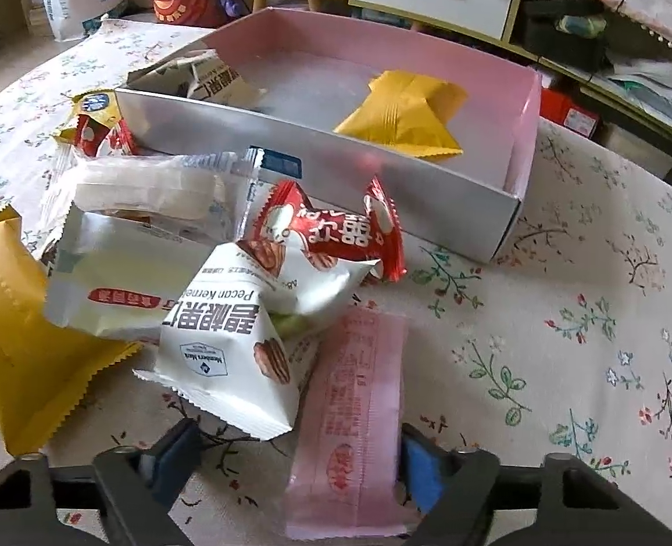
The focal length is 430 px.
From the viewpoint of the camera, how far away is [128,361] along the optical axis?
0.166 metres

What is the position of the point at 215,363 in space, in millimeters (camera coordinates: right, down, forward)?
(-35, 26, 120)

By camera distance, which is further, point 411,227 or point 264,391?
point 411,227

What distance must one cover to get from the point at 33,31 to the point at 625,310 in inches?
87.56

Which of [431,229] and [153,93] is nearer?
[431,229]

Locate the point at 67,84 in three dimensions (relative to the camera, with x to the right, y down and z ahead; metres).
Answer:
(-0.265, -0.203, 0.349)

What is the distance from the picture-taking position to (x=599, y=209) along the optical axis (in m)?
0.270

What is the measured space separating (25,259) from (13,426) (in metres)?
0.072

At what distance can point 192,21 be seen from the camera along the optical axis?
3.887ft

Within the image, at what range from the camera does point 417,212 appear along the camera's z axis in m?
0.213

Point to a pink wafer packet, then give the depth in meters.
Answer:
(353,422), 0.120 meters

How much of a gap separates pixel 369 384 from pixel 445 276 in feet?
0.334

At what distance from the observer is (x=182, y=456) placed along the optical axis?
10.5cm

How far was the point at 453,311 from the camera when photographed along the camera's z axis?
199 millimetres

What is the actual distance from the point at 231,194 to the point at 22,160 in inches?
8.23

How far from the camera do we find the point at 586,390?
179 millimetres

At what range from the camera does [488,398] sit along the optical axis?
0.567ft

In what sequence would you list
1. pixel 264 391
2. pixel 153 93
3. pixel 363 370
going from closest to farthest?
pixel 264 391, pixel 363 370, pixel 153 93
